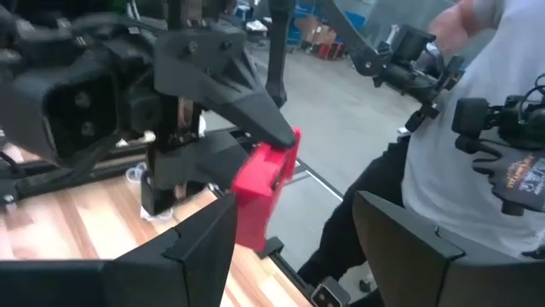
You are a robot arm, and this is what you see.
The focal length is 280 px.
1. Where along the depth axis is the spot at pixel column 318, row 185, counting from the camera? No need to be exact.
I'd estimate 77 inches.
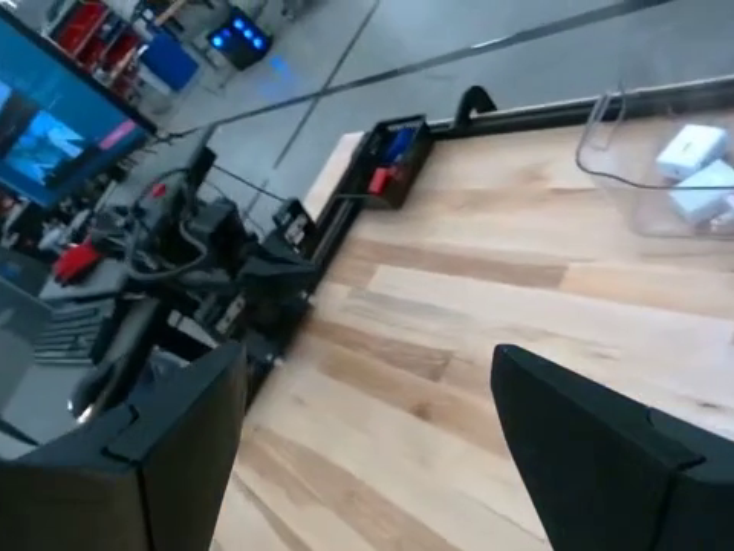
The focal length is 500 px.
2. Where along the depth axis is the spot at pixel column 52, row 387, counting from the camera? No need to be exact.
I'd estimate 44 inches.
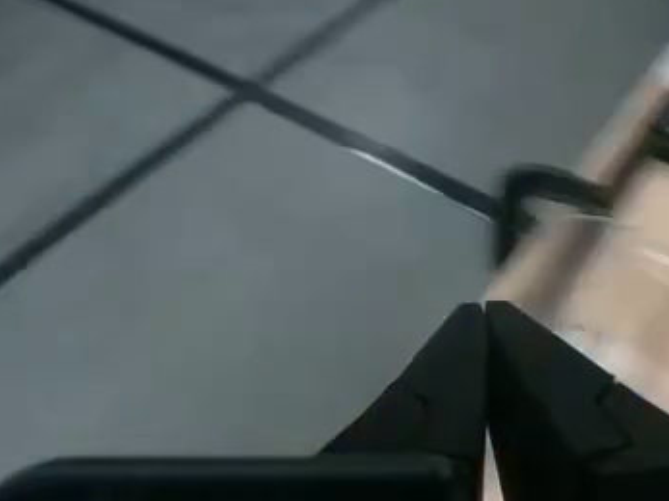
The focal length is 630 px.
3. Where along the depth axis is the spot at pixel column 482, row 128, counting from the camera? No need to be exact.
I'd estimate 69 inches.
